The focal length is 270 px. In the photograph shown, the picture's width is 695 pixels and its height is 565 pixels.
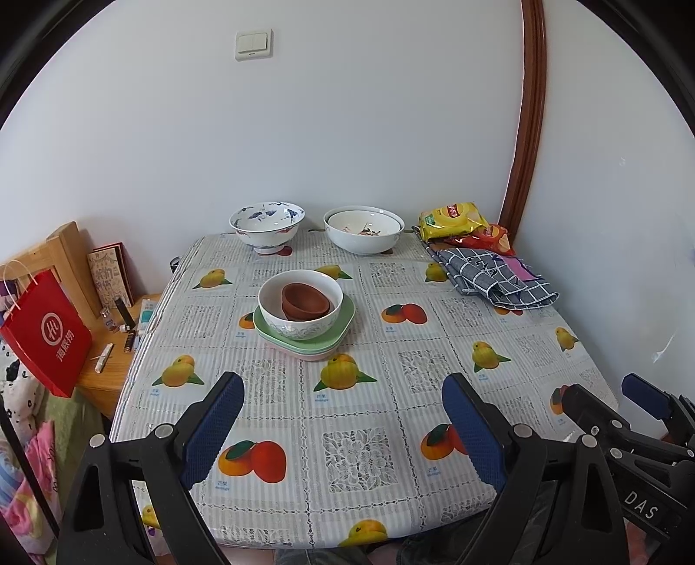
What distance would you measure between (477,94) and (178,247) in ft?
3.271

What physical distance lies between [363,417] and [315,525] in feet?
0.495

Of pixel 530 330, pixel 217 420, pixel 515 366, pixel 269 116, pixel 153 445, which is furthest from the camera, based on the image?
pixel 269 116

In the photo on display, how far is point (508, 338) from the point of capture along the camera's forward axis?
434mm

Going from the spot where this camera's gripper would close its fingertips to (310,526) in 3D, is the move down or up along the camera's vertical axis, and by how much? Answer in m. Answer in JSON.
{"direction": "down", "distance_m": 0.200}

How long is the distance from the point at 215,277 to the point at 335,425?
15.76 inches

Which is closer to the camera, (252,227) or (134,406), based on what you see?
(134,406)

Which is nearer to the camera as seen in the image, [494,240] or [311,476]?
[311,476]

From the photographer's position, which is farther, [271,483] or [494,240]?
[494,240]

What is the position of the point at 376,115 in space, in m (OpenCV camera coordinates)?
(0.087, -0.480, 0.562)

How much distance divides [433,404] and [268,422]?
0.717 ft

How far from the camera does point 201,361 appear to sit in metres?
0.361

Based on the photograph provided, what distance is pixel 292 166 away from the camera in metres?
0.618

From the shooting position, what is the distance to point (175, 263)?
0.618 metres

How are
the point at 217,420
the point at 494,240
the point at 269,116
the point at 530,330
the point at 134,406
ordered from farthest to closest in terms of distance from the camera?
the point at 494,240 > the point at 269,116 > the point at 530,330 > the point at 134,406 > the point at 217,420

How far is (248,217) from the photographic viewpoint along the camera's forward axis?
0.627 m

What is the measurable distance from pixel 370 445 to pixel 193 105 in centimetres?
80.5

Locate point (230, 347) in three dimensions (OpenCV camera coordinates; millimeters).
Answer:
(-175, 71, 388)

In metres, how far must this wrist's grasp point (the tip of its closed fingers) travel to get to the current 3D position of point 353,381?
0.240

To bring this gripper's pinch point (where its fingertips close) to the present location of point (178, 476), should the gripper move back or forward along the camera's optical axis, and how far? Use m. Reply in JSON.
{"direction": "back", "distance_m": 0.076}

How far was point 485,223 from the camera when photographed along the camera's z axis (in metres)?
0.600

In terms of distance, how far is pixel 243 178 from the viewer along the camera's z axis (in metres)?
0.613

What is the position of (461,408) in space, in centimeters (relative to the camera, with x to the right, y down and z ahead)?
(4.8, 4.3, 9.5)

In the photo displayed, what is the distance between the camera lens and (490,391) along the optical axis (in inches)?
13.53

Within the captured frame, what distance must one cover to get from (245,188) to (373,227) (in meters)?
0.360

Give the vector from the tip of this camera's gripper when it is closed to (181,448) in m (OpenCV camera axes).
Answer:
(-0.051, 0.011, -0.066)

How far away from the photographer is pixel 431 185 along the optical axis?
69.8 centimetres
